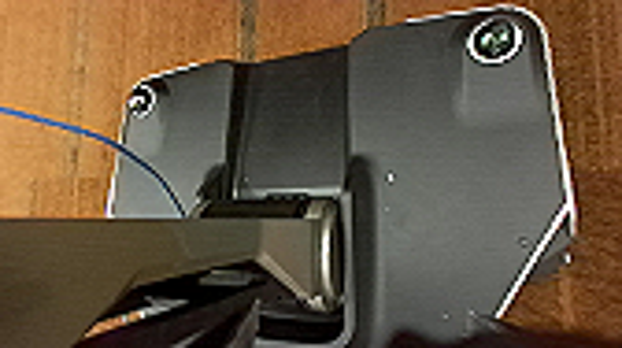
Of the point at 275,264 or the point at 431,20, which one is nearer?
the point at 275,264

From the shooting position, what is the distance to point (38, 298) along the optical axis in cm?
12.3

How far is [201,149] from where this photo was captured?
51.6 cm

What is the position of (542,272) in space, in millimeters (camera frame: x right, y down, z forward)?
(245, 104, 354)

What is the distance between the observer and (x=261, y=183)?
49.5 cm

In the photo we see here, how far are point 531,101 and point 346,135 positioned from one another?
21.2 centimetres

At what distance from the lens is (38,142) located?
1060 millimetres

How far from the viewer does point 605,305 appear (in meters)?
0.543

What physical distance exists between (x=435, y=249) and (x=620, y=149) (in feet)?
1.429

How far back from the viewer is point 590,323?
548mm

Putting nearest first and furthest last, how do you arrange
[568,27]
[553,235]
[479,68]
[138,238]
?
[138,238] < [553,235] < [479,68] < [568,27]

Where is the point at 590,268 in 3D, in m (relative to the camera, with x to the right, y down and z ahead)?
(0.465, 0.157, 0.555)

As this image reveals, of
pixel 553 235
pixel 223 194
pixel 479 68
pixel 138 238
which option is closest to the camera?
pixel 138 238

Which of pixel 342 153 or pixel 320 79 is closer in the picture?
pixel 342 153

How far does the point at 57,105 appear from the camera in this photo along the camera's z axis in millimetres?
1064

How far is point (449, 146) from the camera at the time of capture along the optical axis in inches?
15.22

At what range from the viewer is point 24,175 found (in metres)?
1.069

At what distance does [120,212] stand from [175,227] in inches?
17.20

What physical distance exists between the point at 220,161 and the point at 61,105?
881 mm

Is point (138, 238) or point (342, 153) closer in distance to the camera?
point (138, 238)

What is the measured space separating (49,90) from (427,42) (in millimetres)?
1201

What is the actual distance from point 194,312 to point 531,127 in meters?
0.377

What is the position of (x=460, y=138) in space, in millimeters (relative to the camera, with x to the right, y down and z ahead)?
(173, -40, 385)
